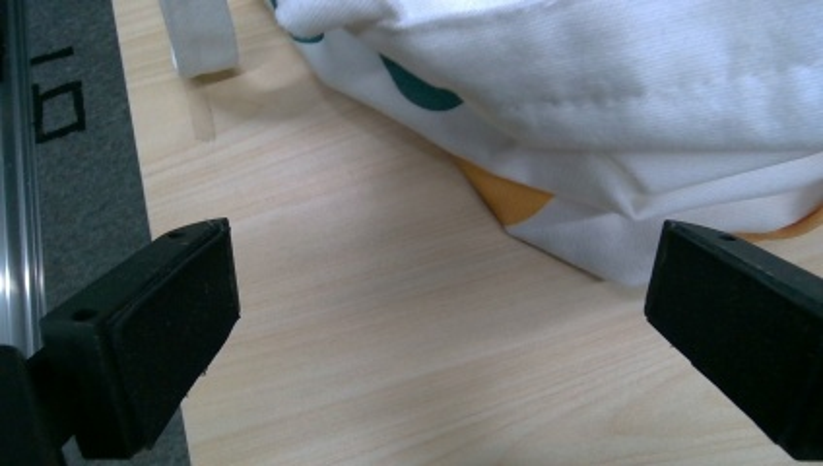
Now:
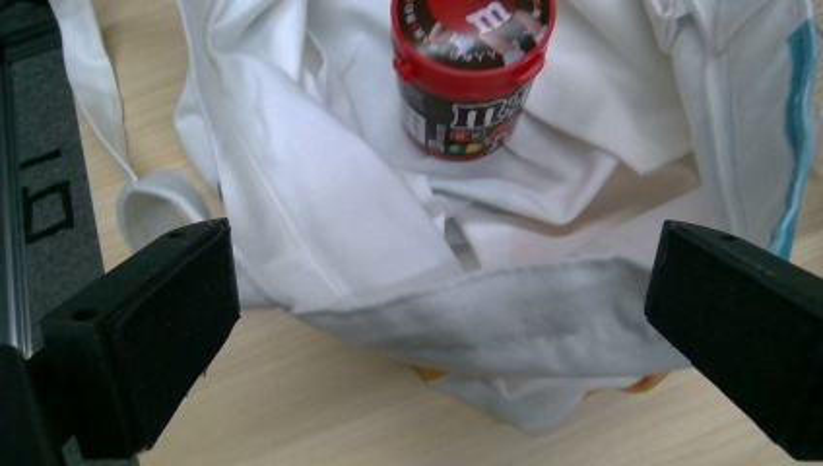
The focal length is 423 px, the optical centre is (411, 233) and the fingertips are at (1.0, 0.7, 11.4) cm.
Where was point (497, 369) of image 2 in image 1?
[668, 133]
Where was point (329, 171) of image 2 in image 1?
out of view
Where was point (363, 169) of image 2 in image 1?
out of view
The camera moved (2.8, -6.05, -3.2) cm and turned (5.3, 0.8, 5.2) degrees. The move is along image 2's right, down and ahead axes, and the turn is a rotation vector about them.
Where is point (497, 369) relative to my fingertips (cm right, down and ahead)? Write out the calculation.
Match in image 1: (668, 133)
Lens distortion: small
Corrected for the turn = (668, 133) rotated by (-5.3, -0.8, -5.2) degrees = (647, 152)
Parallax in y = 152 - 369 = -217 px
Pixels from centre = 152 - 233 = -81 px
Depth = (focal length · move down - pixels from centre · move ahead) / parallax = (423 · (-6.05) - (-81) · (-3.2)) / (-217) = (-2559.15 - 259.2) / (-217) = -2818.35 / (-217) = 13.0 cm
Right of the camera = (x - centre x) · depth / focal length = (497 - 411) · 13.0 / 423 = 2.6 cm
Down from the camera = (y - centre y) · depth / focal length = (369 - 233) · 13.0 / 423 = 4.2 cm
Offset = (right, down, depth) - fingertips = (2.6, 4.2, 13.0) - (1.0, 0.7, 11.4) = (1.6, 3.5, 1.6) cm
If I closed now, would that point be between the fingertips? no
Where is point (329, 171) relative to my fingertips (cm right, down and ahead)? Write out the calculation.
Match in image 1: out of view, so can't triangulate
Depth by eye ≈ 16.7 cm
Right of the camera = (x - centre x) · depth / focal length = (329 - 411) · 16.7 / 423 = -3.2 cm
Down from the camera = (y - centre y) · depth / focal length = (171 - 233) · 16.7 / 423 = -2.4 cm
Offset = (right, down, depth) - fingertips = (-3.2, -2.4, 16.7) - (1.0, 0.7, 11.4) = (-4.2, -3.1, 5.3) cm
If I closed now, would that point be between the fingertips? no
